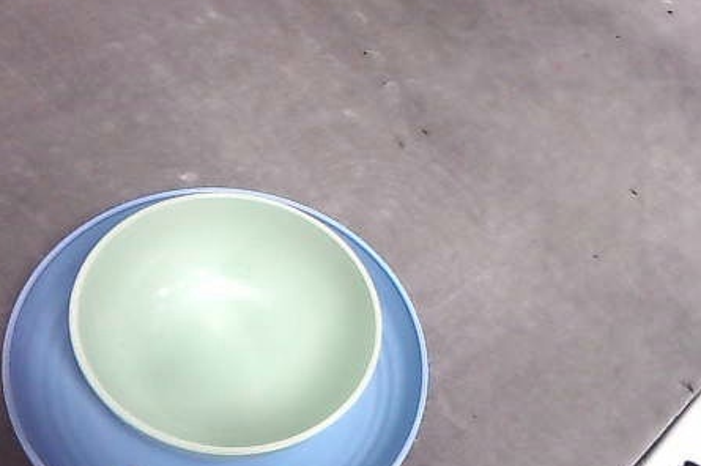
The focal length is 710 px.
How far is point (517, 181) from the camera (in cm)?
51.0
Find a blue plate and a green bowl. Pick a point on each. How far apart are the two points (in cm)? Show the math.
Blue plate: at (388, 410), depth ~ 37.5 cm
Green bowl: at (224, 321), depth ~ 38.1 cm
Offset in the image plane ~ 9.9 cm
Depth offset = 38.1 - 37.5 = 0.6 cm
Straight-line distance = sqrt(offset in the image plane**2 + depth offset**2) = sqrt(9.9**2 + 0.6**2) = 9.9 cm
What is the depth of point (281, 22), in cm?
52.5
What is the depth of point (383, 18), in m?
0.563
